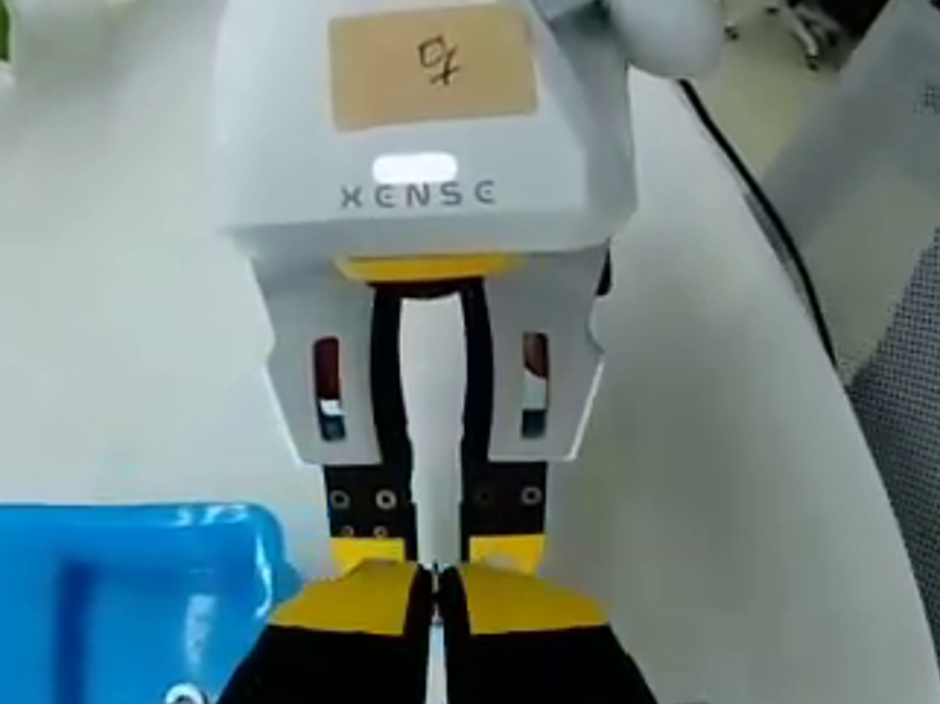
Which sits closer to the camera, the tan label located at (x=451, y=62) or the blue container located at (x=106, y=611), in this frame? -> The tan label.
